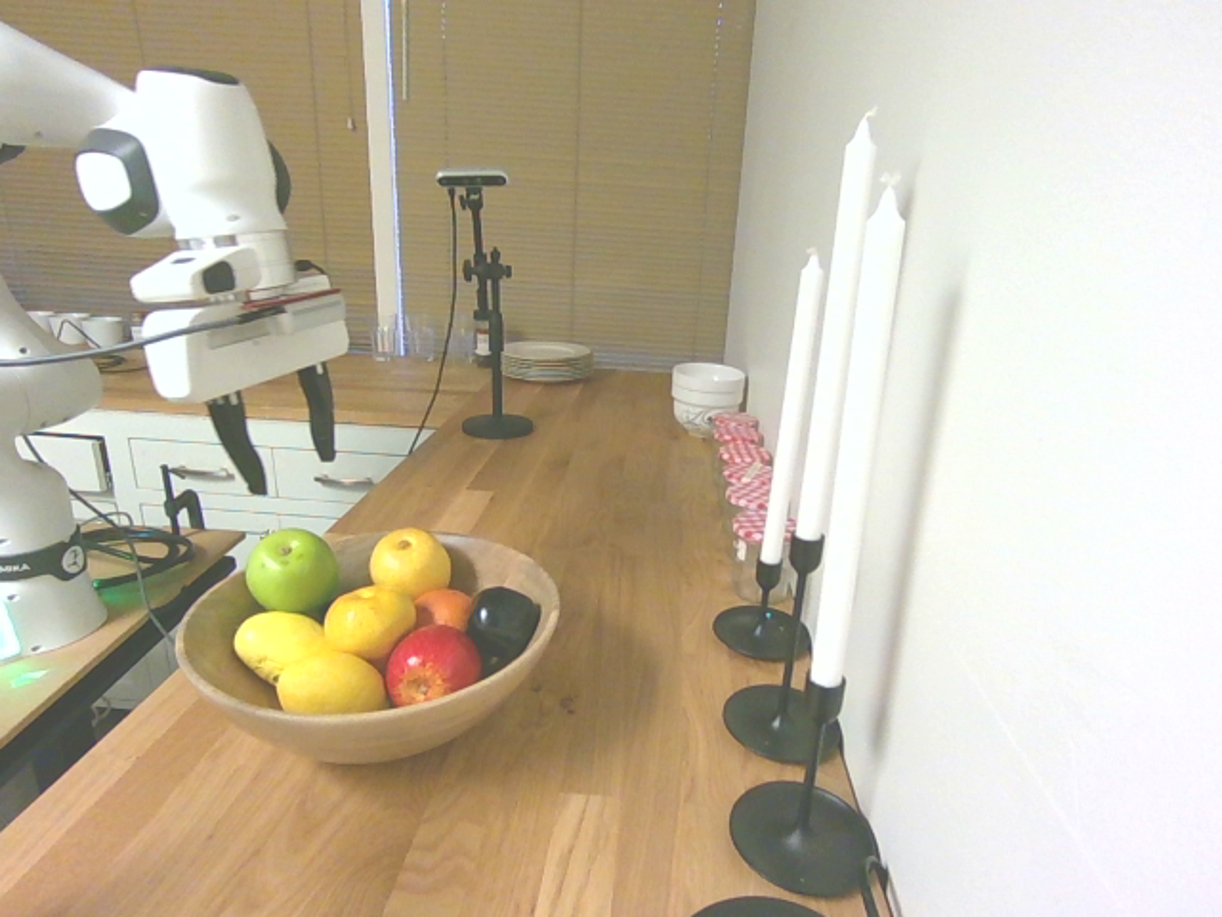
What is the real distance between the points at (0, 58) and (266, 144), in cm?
29.1
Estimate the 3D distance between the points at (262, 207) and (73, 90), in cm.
28.8
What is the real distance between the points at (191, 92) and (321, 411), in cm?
28.6
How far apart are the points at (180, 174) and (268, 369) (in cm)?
16.5
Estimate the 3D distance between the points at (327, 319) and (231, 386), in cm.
13.0
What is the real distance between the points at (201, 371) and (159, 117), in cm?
19.6
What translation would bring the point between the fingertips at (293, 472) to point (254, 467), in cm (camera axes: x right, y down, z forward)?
-1.0, -0.6, -5.5
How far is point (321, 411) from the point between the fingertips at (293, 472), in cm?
6.5
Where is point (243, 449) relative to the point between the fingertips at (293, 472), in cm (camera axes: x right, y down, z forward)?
-1.6, -2.1, -6.5
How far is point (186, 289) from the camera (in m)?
0.57
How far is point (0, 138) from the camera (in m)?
0.72
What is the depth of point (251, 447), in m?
0.65
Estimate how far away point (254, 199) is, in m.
0.61
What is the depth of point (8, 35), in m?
0.69
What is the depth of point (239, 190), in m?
0.60
